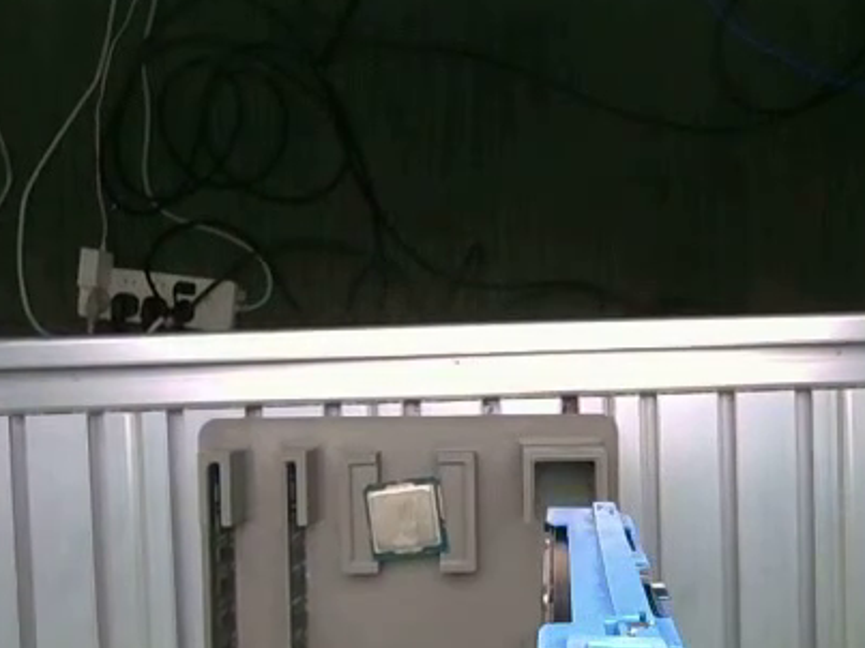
- Would a hand coming straight in from the left edge of the frame pass the disk's horizontal position before reaching the processor chip seen at [406, 518]'s?
= no
- If an object sitting exactly at the photo's centre swapped places with the disk, which way would that object move, right or left?
= right
- If a printed copy of the photo were rotated by 180 degrees twice, where would the grey parts tray seen at [299, 619] be, right or left?
= left
- Does reaching the disk with the camera take a longer move than reaching the processor chip seen at [406, 518]?
= no
